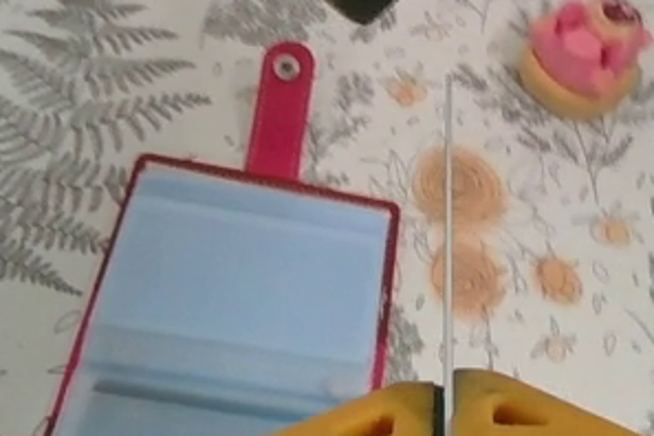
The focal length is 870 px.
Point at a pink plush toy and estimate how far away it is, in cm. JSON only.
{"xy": [582, 49], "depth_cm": 38.8}
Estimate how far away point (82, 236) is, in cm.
31.2
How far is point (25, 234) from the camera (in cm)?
30.8
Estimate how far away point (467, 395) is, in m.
0.085
